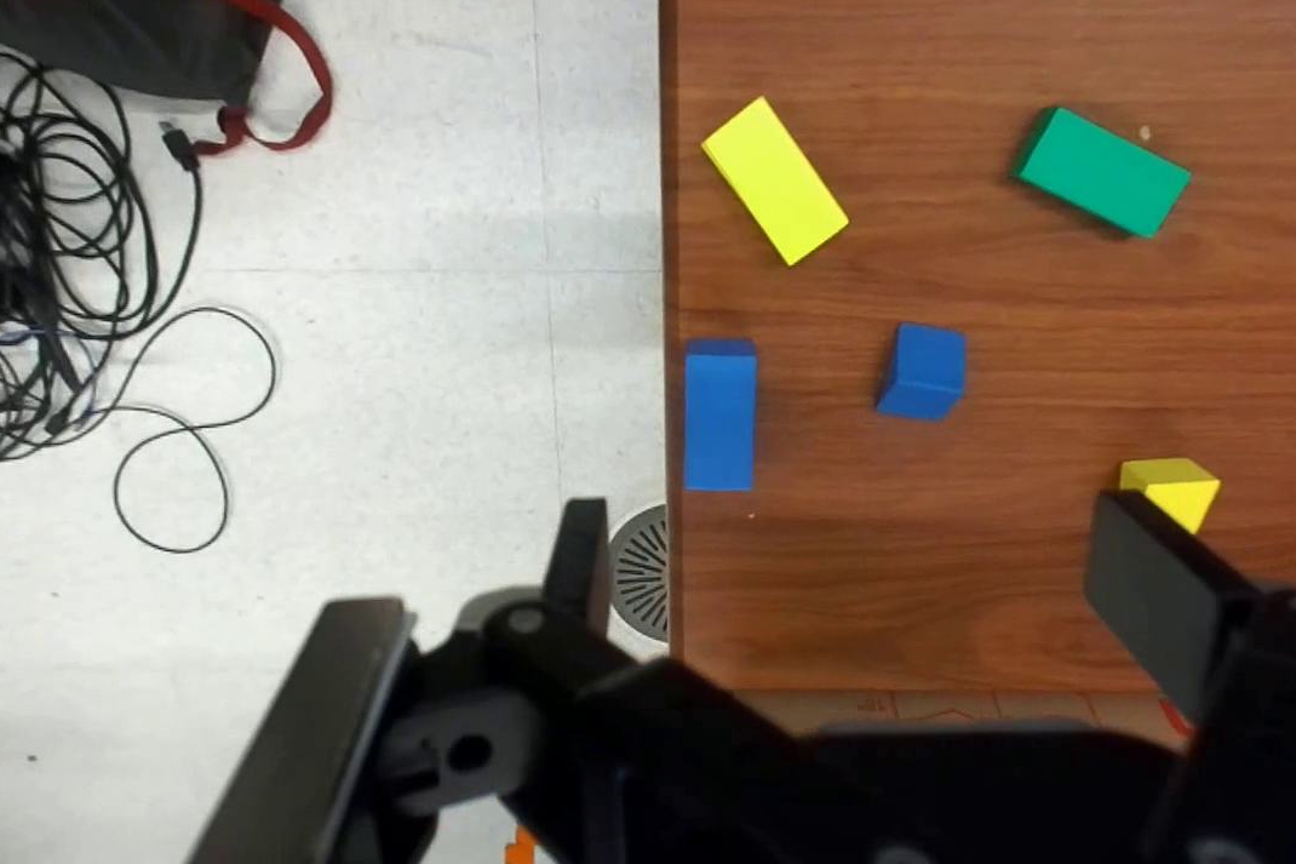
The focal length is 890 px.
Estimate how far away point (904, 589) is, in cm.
41.2
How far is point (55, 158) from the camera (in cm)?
108.1
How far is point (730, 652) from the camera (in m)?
0.422
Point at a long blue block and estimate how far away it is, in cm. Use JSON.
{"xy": [721, 359], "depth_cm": 34.9}
